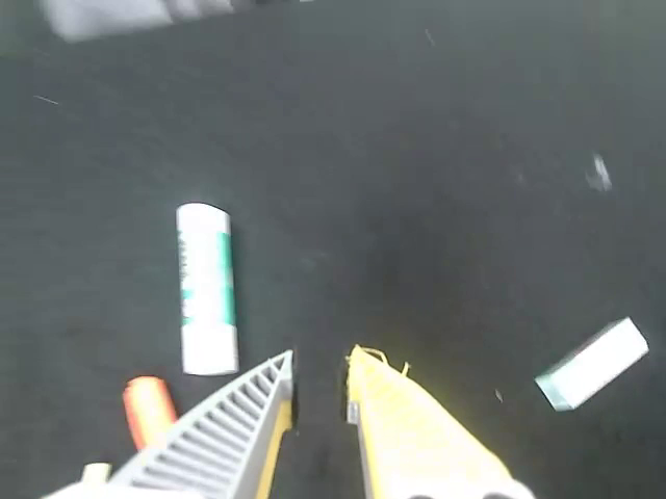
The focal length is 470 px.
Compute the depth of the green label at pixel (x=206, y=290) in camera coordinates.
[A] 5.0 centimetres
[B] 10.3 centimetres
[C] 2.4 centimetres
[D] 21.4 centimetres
D
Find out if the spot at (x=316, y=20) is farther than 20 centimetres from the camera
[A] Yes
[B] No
A
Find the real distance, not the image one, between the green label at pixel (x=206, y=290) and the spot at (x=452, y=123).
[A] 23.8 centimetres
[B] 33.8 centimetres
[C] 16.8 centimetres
C
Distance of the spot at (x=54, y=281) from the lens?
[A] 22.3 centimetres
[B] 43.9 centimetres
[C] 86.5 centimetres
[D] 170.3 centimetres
A
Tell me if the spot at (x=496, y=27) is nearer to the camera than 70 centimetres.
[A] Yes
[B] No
A
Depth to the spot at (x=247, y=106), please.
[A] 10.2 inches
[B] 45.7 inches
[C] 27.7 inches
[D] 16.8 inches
A
